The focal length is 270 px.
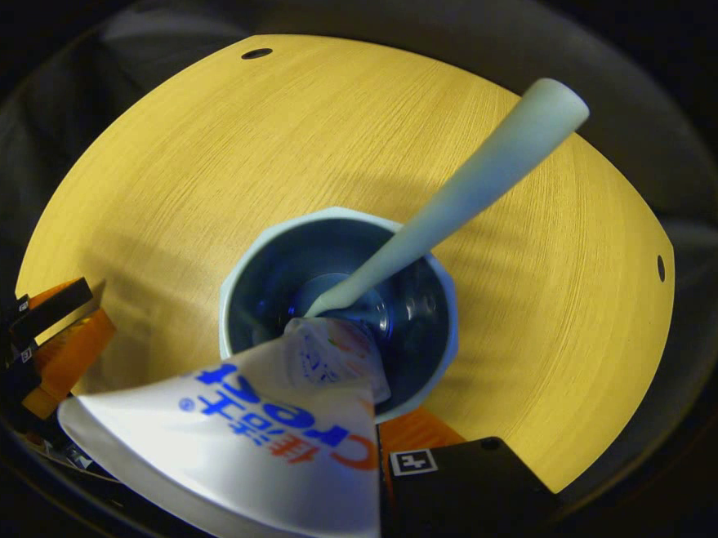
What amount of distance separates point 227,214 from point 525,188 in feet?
0.876

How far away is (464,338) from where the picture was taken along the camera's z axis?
0.596ft

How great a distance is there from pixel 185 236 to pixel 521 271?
0.934 feet

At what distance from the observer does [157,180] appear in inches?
7.47

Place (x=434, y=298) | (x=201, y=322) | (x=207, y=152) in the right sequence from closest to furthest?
(x=434, y=298)
(x=201, y=322)
(x=207, y=152)

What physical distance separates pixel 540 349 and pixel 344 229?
21.1 centimetres

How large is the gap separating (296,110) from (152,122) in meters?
0.202

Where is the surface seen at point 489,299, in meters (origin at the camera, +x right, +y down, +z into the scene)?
(0.104, 0.026, 0.190)

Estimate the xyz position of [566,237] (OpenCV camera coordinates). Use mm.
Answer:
(209, -37, 202)

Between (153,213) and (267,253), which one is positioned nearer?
(267,253)

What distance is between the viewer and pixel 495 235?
0.197 meters

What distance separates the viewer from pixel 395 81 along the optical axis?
21.7cm

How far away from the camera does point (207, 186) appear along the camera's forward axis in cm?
19.0

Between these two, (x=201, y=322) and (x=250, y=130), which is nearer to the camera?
(x=201, y=322)

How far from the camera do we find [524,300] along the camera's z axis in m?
0.191

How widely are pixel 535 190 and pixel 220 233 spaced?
0.947 feet

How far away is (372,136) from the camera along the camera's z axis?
0.660 ft

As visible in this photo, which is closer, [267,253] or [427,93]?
[267,253]

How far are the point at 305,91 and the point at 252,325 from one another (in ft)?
0.843

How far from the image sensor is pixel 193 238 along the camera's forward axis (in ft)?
0.600

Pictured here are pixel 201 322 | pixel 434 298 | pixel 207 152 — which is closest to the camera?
pixel 434 298

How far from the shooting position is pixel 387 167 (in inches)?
7.77

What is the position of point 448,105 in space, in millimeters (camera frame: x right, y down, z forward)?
(96, -192, 214)
